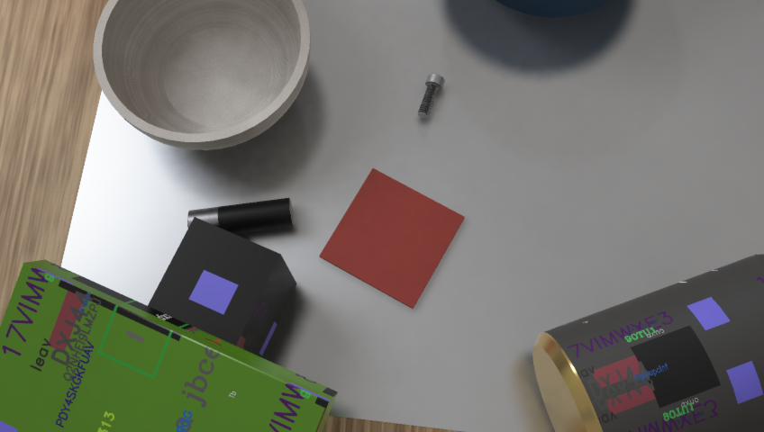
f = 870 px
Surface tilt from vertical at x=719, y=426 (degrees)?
52
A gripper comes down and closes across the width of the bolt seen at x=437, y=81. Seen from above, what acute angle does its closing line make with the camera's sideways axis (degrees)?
24
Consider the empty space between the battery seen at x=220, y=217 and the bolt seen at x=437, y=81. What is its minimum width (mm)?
79
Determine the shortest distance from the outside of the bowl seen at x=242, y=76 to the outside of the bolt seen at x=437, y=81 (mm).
61
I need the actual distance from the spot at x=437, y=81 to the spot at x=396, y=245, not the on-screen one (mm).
88
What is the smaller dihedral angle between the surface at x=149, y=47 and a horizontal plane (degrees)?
46
